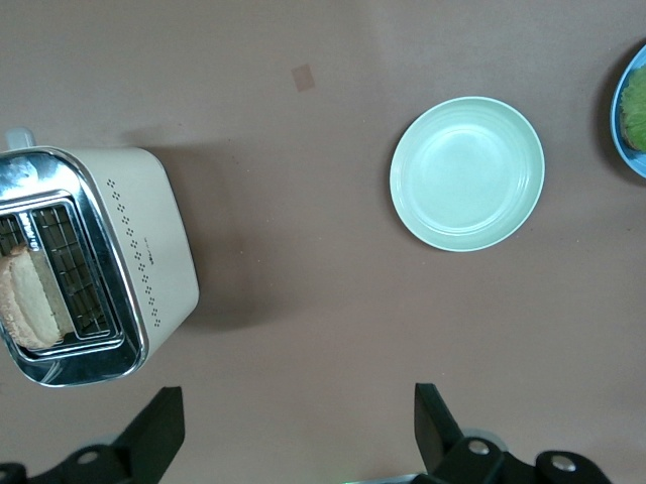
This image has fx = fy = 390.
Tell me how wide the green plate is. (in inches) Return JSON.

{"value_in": 7.8}

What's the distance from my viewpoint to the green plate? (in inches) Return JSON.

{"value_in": 20.4}

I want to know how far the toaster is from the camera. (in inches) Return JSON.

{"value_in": 14.7}

